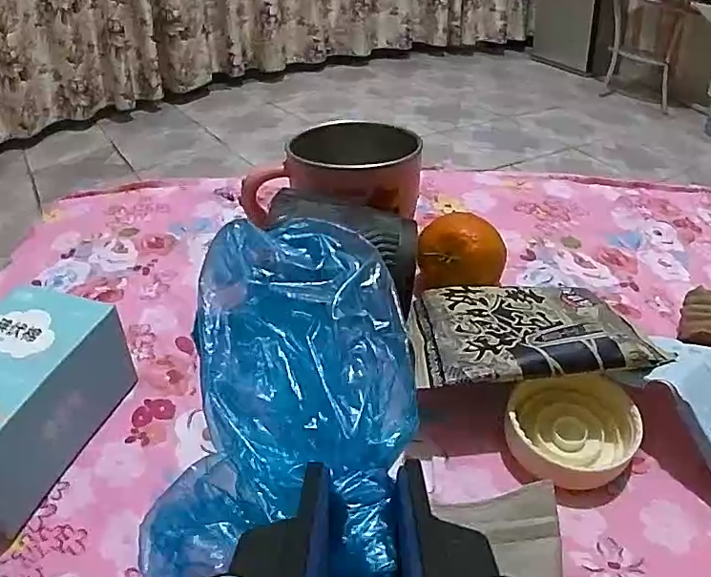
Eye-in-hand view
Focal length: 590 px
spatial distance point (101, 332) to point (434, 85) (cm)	226
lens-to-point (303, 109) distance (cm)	206
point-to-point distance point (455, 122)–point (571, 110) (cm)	54
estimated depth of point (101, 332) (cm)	25
